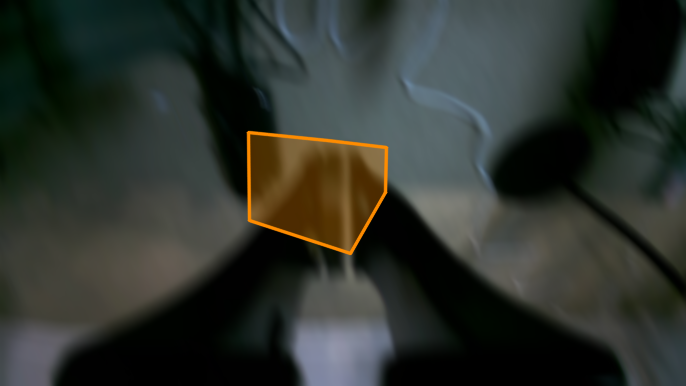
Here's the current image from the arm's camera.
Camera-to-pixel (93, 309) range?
734 millimetres

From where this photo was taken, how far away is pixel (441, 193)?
660 millimetres

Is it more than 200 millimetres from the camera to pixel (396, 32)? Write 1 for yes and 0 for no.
1

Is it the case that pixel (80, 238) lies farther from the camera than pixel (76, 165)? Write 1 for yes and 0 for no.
1

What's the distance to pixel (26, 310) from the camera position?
720 millimetres

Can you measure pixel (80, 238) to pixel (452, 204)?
810 millimetres

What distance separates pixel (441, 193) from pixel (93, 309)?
904 millimetres

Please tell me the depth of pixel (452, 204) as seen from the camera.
680 millimetres

